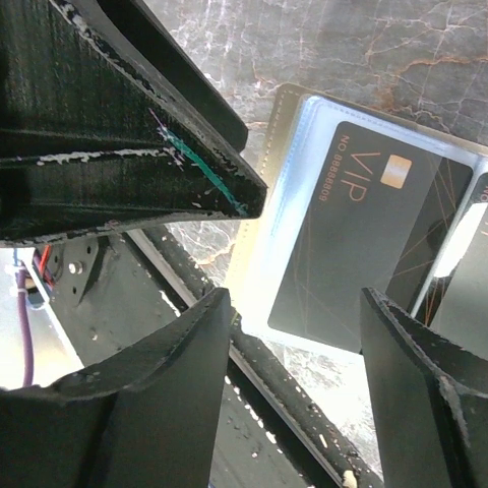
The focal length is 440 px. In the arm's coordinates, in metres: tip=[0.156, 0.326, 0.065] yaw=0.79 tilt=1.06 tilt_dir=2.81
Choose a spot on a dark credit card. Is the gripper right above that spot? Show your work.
Dark credit card: pixel (388, 192)
Going straight down, the gripper lands at: (339, 291)
Error right in the image: about 0.020 m
Error up in the image: about 0.037 m
Image right, in the arm's axes = (cos(yaw), sin(yaw)) = (cos(0.79), sin(0.79)) = (0.704, 0.710)
Image up, in the arm's axes = (-sin(yaw), cos(yaw)) = (-0.710, 0.704)
Move = error right * image right + error up * image up = 0.020 * (0.704, 0.710) + 0.037 * (-0.710, 0.704) = (-0.012, 0.040) m
Goal = tip + move = (0.156, 0.326) + (-0.012, 0.040) = (0.144, 0.366) m
Length of the move = sqrt((-0.012)^2 + 0.040^2) = 0.042 m
Lined up (within 0.02 m)? 0.042 >= 0.02, so no
